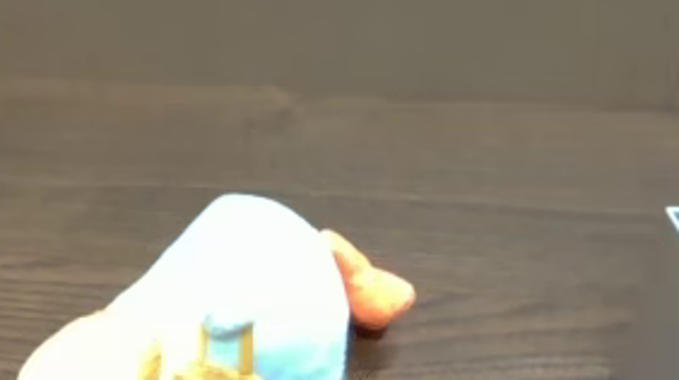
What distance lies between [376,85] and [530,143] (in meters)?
0.13

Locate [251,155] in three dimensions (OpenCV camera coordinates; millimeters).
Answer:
(-60, -23, 522)

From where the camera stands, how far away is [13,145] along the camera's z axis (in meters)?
0.51

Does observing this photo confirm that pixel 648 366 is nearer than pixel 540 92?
Yes

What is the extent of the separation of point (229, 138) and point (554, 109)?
0.25 m

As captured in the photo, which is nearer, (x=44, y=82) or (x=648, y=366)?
(x=648, y=366)

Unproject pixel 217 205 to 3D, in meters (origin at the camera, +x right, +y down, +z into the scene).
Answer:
(-0.052, 0.007, 0.328)

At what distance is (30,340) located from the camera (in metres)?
0.35

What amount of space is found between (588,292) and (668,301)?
0.11 metres

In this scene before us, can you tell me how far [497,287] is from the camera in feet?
1.35

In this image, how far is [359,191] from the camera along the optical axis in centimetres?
48.9

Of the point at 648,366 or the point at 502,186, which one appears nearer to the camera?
the point at 648,366

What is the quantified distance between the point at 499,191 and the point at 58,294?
27.1cm

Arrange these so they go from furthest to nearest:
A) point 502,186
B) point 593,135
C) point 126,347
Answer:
1. point 593,135
2. point 502,186
3. point 126,347

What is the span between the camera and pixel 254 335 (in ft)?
0.98

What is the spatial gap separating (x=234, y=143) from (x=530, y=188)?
197 mm

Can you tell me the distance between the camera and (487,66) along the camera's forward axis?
601 millimetres

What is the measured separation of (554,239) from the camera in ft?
1.50

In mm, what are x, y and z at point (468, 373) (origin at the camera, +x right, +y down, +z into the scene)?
(56, 82, 355)

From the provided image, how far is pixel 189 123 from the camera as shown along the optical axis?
55.7cm

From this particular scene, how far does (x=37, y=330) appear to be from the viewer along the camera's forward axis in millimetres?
359

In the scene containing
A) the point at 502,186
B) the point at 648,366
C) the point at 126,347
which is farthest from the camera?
the point at 502,186

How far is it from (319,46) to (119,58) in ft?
0.52
